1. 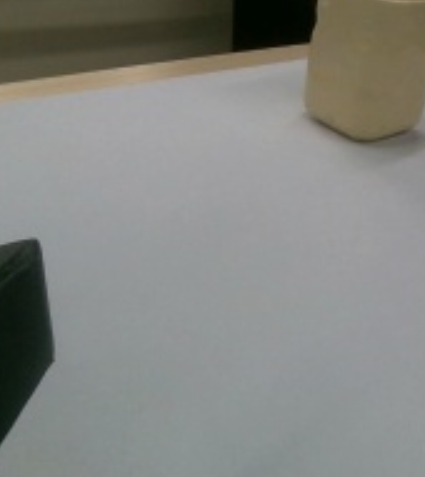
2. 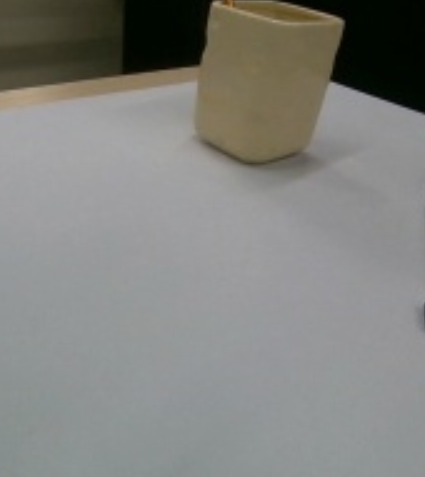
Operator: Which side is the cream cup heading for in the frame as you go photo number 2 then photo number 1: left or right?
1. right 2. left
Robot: 1
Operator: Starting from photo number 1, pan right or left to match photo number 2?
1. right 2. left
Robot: 1
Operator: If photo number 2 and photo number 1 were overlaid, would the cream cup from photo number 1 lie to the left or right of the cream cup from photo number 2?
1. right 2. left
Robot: 1
